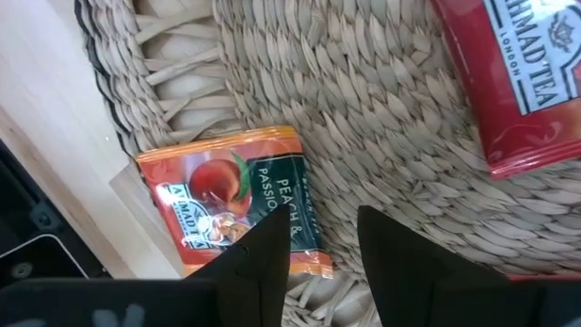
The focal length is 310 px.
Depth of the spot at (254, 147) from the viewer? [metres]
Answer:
roughly 0.113 m
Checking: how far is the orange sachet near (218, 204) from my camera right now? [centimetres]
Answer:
roughly 12.6 cm
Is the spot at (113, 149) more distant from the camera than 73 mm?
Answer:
yep
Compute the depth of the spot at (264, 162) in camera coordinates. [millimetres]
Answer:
roughly 114 mm
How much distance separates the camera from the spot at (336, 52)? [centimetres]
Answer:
roughly 9.8 cm
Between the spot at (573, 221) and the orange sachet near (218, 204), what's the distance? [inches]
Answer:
roughly 4.7 in
